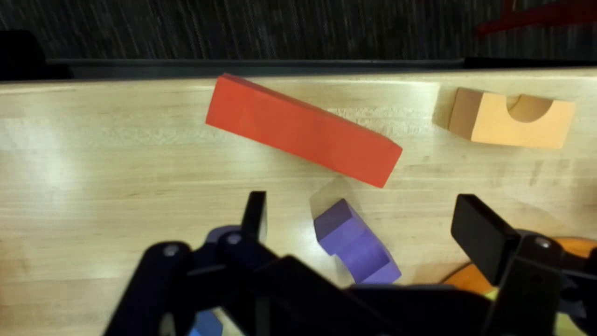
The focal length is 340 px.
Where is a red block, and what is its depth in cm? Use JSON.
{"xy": [253, 112], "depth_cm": 24.9}
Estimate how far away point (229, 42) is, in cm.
115.8
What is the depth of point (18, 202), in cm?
30.1
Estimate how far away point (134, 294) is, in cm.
8.7
